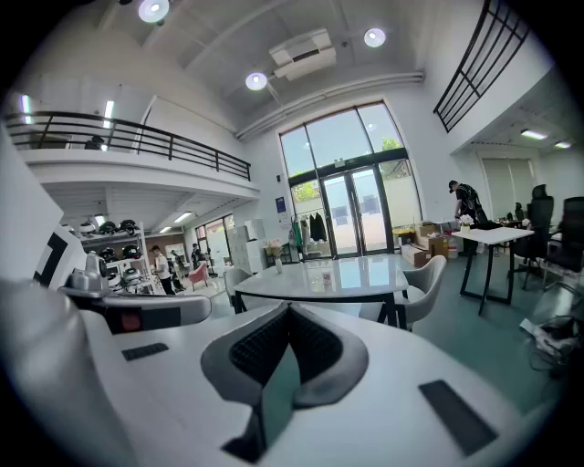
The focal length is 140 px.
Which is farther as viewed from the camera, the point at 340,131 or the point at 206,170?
the point at 340,131

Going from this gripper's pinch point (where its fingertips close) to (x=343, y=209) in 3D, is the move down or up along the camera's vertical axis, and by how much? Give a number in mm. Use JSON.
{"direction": "up", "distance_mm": 835}

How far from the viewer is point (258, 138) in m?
4.059

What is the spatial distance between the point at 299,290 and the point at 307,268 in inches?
16.45

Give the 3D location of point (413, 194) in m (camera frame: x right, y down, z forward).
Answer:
(3.163, -1.113, 2.776)

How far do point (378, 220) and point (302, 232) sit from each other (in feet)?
6.753

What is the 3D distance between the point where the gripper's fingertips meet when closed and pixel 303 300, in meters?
0.641

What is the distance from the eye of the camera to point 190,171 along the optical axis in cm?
224.1

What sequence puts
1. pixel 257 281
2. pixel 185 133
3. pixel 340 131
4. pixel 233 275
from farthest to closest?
pixel 340 131 > pixel 185 133 > pixel 233 275 > pixel 257 281

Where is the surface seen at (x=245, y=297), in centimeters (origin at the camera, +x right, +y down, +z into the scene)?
(-39.2, 52.1, 111.2)

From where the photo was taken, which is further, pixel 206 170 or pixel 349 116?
pixel 349 116

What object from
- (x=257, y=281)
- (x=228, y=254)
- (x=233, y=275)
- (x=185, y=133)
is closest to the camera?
(x=257, y=281)

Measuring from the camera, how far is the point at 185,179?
220.5 centimetres

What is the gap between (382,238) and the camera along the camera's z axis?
10.717ft

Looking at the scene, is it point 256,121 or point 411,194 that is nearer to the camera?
point 411,194

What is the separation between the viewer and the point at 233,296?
103.4 centimetres

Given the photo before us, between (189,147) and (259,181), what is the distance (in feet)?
7.459

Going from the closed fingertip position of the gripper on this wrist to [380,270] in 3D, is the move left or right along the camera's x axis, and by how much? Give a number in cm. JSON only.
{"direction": "right", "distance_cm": 57.2}

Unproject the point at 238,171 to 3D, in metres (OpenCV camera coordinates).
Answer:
(-1.612, -2.029, 3.857)

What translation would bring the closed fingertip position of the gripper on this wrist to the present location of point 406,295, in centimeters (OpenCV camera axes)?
(88.3, 38.9, 71.3)

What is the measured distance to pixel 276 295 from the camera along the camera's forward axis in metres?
0.750

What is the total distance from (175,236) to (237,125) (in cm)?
559.4

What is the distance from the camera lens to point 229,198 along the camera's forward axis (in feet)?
14.277

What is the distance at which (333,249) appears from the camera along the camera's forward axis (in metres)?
3.750

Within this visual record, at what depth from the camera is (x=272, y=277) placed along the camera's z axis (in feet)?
3.585

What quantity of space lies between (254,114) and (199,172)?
10.591 feet

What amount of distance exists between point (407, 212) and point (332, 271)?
3430 millimetres
